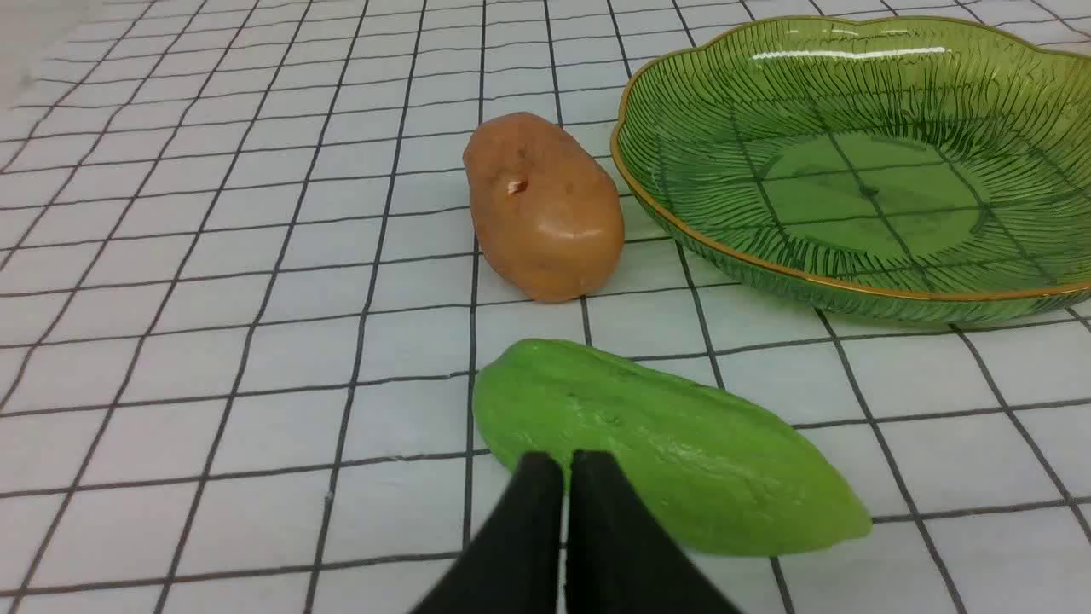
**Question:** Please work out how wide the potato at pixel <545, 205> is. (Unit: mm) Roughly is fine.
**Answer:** 62 millimetres.

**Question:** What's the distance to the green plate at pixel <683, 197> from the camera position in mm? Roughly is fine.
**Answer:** 383 millimetres.

